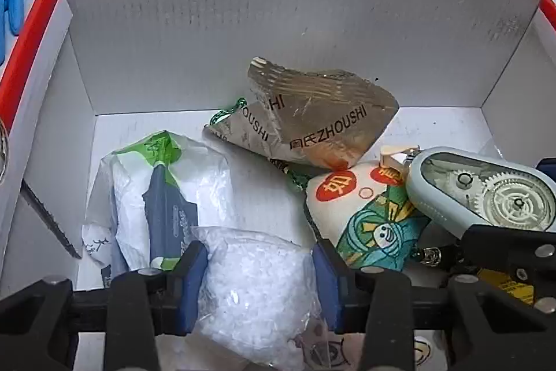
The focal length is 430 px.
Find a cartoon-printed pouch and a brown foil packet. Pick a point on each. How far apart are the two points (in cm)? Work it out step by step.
Cartoon-printed pouch: pixel (369, 214), depth ≈ 19.2 cm
Brown foil packet: pixel (317, 121), depth ≈ 19.7 cm
Difference in the image plane ≈ 4.8 cm
Depth difference = 19.7 − 19.2 = 0.5 cm
Straight-line distance = √(difference in the image plane² + depth difference²) = √(4.8² + 0.5²) = 4.8 cm
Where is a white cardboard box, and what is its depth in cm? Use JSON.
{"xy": [299, 23], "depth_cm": 22.8}
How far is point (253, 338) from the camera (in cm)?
13.6
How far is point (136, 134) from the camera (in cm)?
26.0
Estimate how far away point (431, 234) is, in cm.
20.3
